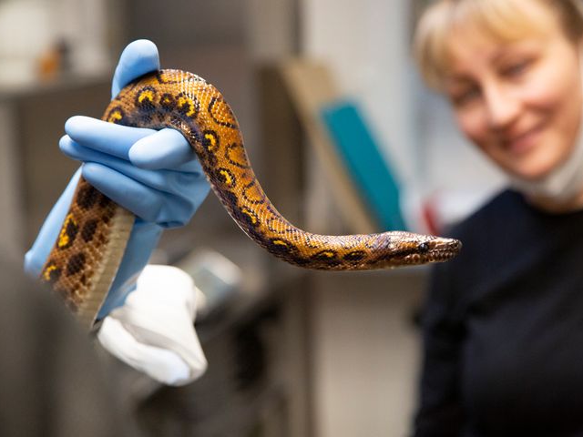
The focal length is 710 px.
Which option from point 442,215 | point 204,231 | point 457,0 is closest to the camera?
point 457,0

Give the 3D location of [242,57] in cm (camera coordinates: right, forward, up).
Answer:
(-13, 192, 44)

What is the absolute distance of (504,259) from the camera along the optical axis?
1.11 meters

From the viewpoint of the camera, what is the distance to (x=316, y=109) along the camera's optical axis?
2.23 metres

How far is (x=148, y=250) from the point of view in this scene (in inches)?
25.0

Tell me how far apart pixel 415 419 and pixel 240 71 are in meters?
1.06

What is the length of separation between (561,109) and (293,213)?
1.35 m

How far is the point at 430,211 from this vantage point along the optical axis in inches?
87.8

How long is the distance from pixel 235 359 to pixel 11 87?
0.85 m

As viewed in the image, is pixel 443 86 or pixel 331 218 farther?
pixel 331 218

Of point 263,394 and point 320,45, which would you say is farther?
point 320,45

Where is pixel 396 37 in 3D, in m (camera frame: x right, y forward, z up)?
(0.37, 2.50, 0.64)

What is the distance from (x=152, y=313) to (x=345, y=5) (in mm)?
2016

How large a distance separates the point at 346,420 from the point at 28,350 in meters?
2.33

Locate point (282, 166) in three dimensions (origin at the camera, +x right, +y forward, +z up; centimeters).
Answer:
(-3, 231, 17)

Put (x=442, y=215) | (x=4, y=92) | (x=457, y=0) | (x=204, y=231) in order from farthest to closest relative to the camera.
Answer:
(x=442, y=215) > (x=204, y=231) > (x=4, y=92) > (x=457, y=0)

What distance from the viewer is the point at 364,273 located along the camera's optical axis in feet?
7.94

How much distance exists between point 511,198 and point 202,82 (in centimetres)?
77

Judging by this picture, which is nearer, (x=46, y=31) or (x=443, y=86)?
(x=443, y=86)

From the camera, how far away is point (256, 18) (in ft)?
6.76

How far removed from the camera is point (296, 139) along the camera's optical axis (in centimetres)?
247

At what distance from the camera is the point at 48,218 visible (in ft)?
2.21

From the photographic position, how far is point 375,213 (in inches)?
85.7
